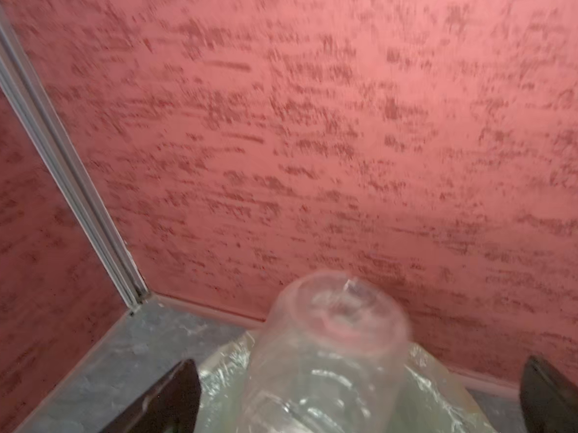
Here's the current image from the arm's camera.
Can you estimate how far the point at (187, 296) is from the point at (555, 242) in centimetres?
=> 69.2 centimeters
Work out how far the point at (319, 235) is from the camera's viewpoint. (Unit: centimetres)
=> 49.8 centimeters
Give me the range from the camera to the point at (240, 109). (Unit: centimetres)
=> 42.8 centimeters
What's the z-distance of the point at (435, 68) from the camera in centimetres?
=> 29.1 centimeters
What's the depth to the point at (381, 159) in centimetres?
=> 37.6 centimeters
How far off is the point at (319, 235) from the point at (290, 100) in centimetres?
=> 19.6 centimeters
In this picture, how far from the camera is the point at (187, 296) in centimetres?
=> 77.8 centimeters
